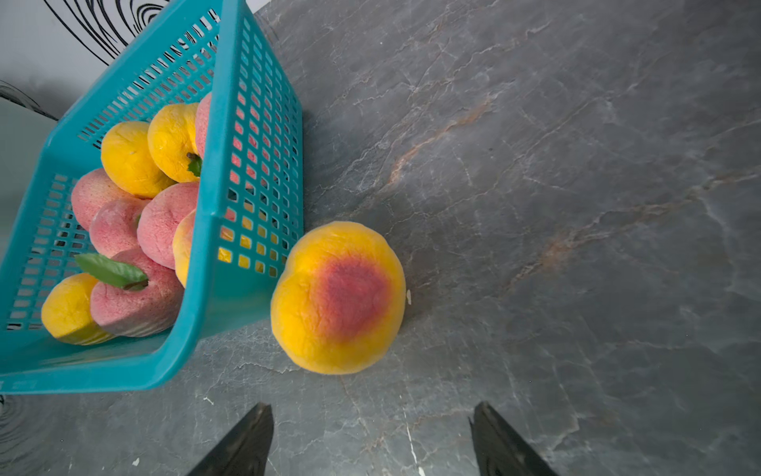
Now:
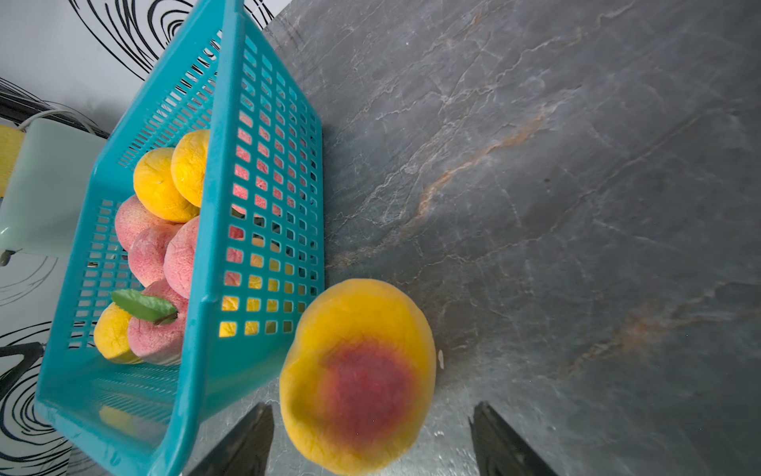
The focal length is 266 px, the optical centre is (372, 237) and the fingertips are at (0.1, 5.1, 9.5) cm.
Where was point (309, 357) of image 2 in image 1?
[302, 271]
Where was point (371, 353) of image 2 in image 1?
[355, 264]
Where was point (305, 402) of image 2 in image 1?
[299, 305]
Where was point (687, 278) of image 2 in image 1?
[583, 211]
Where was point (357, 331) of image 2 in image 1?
[344, 249]
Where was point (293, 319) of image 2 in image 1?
[277, 266]
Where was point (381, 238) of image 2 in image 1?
[357, 203]
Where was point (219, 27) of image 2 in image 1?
[214, 5]
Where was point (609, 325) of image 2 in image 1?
[534, 251]
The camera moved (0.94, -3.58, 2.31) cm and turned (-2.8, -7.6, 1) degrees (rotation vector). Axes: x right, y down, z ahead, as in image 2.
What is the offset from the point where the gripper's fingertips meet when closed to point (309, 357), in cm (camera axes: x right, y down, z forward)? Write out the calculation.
Same point in image 1: (302, 271)
Lens distortion: small
Corrected for the turn = (302, 271) rotated by (2.8, 7.6, -1) degrees = (339, 258)
Disparity in y = 258 - 357 = -99 px
Pixels from centre = 258 - 237 = 21 px
Depth = (focal length × move down - pixels from centre × move ahead) / disparity = (266 × (-3.58) - 21 × 2.31) / (-99) = (-952.28 - 48.51) / (-99) = -1000.79 / (-99) = 10.1 cm
Right of the camera ≈ -2.4 cm
Down from the camera ≈ 4.3 cm
Offset = (right, down, depth) - fingertips = (-2.4, 4.3, 10.1) - (0.1, 5.1, 9.5) = (-2.5, -0.8, 0.6) cm
Is that point where the fingertips would close? maybe
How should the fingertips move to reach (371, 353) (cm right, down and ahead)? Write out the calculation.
Same point in image 1: (355, 264)
Lens distortion: small
Corrected for the turn = (355, 264) rotated by (2.8, 7.6, -1) degrees = (391, 251)
Disparity in y = 251 - 353 = -102 px
Pixels from centre = 251 - 237 = 14 px
Depth = (focal length × move down - pixels from centre × move ahead) / disparity = (266 × (-3.58) - 14 × 2.31) / (-102) = (-952.28 - 32.34) / (-102) = -984.62 / (-102) = 9.7 cm
Right of the camera ≈ -0.1 cm
Down from the camera ≈ 3.9 cm
Offset = (right, down, depth) - fingertips = (-0.1, 3.9, 9.7) - (0.1, 5.1, 9.5) = (-0.2, -1.2, 0.2) cm
Is that point where the fingertips would close? maybe
